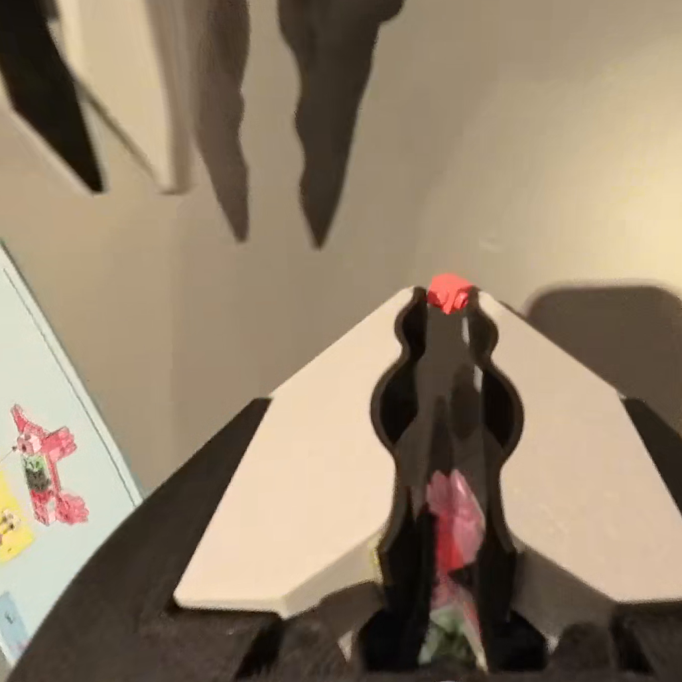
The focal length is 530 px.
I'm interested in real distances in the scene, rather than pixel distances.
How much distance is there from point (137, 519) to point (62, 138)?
0.10 meters

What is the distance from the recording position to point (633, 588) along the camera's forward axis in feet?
0.19

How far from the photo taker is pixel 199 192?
21.7cm

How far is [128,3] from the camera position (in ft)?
0.35

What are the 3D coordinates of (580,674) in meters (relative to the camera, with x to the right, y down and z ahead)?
(0.024, 0.034, 0.049)

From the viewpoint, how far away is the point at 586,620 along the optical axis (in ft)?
0.20

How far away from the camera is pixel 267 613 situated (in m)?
0.07

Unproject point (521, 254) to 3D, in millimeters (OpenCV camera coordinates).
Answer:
(57, -26, 156)

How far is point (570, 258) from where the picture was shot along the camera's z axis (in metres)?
0.15

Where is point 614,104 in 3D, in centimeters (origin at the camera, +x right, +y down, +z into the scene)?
(7.8, -6.7, 13.9)

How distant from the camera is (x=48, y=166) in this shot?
0.26 metres

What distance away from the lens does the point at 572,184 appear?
0.480ft

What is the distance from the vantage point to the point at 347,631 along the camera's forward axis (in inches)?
2.81

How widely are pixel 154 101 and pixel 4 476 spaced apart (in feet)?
0.78
